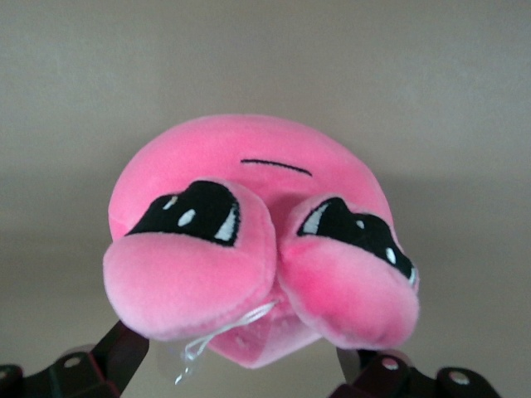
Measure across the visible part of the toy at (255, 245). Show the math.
Actual span ≈ 14.6 cm
Edge pixels: (236, 115), (273, 361)
Span in pixels = √((273 - 236)² + (361 - 115)²) = 249 px
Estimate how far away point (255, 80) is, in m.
0.26
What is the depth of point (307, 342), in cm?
17.7
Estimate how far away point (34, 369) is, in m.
0.31
